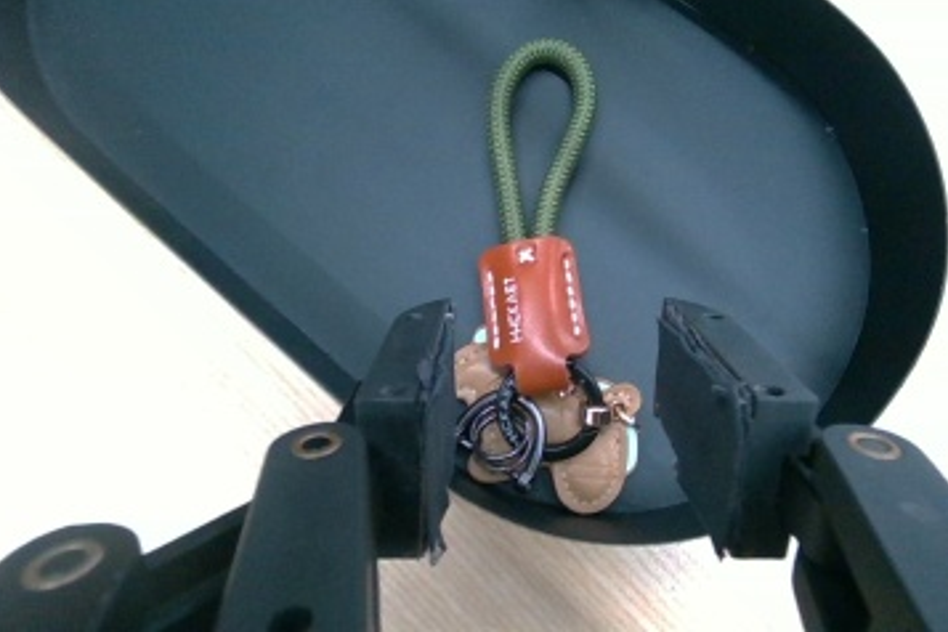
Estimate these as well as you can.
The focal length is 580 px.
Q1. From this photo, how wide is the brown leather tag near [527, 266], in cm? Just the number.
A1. 2.5

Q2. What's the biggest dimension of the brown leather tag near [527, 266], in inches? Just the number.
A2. 1.6

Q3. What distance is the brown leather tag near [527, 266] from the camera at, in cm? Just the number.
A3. 15.0

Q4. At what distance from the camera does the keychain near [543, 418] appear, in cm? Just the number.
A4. 14.7

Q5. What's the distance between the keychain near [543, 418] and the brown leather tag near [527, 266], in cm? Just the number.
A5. 3.9

